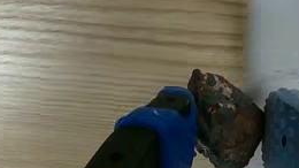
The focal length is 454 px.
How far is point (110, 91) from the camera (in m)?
0.143
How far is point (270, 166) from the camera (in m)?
0.137
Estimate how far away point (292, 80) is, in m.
0.118
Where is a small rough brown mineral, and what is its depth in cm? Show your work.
Position in the image: (224, 120)
Edges: (197, 123), (263, 112)
Size in pixels = √((263 − 197)² + (123 − 112)²) = 67 px
Actual size ≈ 2.0 cm
Distance = focal length × actual size ÷ size in pixels = 454 × 2.0 ÷ 67 = 13.6 cm
